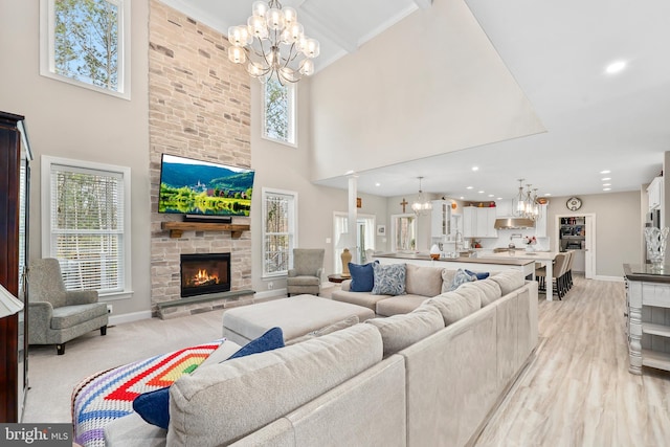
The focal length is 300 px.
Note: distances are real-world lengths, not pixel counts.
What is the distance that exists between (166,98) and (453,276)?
5031 mm

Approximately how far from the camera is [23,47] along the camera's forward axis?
361 centimetres

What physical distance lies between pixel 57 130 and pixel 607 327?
7586mm

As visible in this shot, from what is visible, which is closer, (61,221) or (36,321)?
(36,321)

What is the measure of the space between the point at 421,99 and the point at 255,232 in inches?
152

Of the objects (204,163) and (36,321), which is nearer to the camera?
(36,321)

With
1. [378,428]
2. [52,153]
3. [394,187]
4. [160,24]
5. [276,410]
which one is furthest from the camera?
[394,187]

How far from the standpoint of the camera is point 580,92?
2.68 metres

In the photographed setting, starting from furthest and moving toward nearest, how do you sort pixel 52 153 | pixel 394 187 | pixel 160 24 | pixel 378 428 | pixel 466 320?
pixel 394 187
pixel 160 24
pixel 52 153
pixel 466 320
pixel 378 428

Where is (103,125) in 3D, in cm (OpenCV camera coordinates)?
(-326, -138, 416)

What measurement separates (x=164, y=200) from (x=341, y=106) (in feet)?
12.5

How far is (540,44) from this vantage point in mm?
2121

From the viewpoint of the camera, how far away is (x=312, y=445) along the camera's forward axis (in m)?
0.86

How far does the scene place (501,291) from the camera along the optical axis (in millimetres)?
2547

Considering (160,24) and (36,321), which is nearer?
(36,321)

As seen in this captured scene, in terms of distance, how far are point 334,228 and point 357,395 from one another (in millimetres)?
6464

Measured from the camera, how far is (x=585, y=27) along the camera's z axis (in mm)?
1927

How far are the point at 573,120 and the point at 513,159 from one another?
1.59 meters

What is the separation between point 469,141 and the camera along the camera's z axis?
4211mm

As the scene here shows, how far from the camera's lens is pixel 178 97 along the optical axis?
4883 millimetres

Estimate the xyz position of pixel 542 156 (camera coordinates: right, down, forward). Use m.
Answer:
(3.24, -1.05, 4.62)

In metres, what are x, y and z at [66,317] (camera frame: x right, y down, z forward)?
(-2.83, 0.99, 3.13)

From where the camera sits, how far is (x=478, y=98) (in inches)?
163
